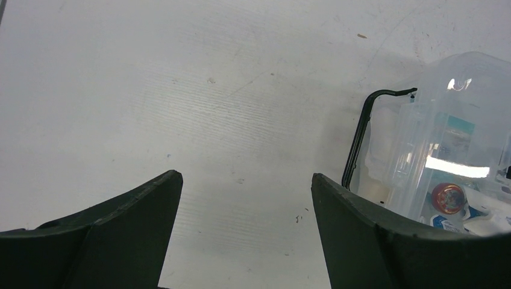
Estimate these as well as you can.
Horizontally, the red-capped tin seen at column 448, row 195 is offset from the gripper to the right.
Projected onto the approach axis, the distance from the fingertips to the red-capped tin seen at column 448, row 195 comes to 1.0 inches.
